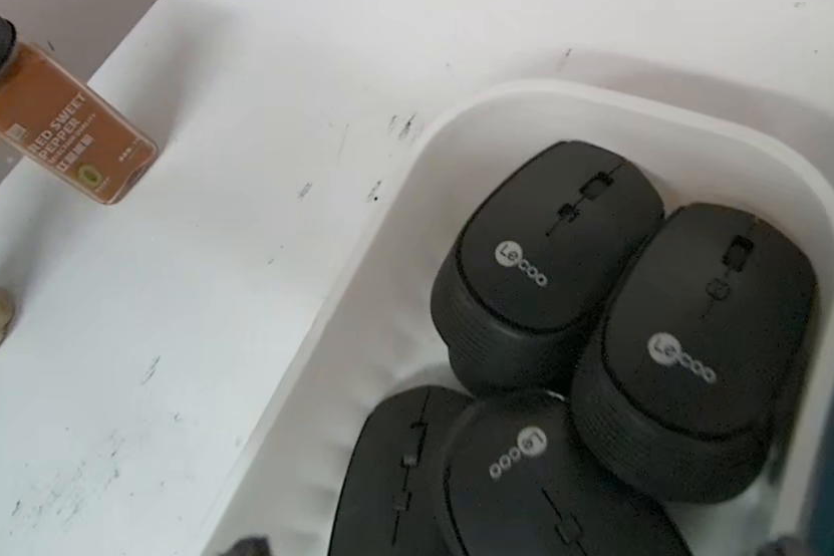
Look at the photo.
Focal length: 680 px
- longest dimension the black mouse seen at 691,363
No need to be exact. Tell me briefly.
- 0.09 metres, roughly.
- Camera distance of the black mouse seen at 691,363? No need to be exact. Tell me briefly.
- 0.20 metres or so.
